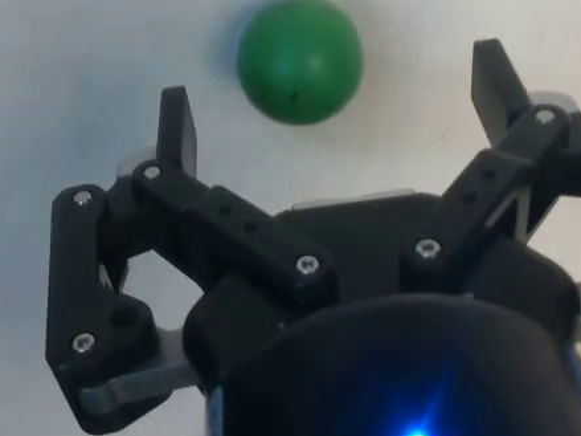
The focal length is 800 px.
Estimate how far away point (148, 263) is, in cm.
36.8
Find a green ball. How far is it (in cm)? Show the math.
Position in the image: (299, 60)
Opposite edges: (237, 60), (361, 60)
Size in pixels = 361 − 237 = 124 px
Real size ≈ 4.2 cm
Depth = focal length × real size / size in pixels = 800 × 4.2 / 124 = 27.1 cm
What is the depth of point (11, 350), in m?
0.407
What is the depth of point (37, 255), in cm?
36.8
